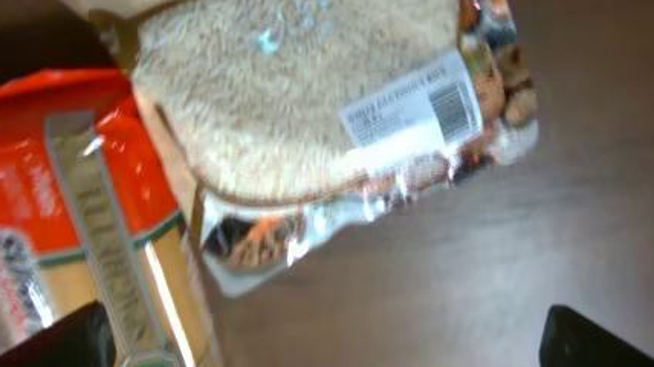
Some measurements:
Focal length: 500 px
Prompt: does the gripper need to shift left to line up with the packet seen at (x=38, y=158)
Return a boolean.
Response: True

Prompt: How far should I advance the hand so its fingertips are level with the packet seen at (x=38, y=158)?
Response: 3.3 inches.

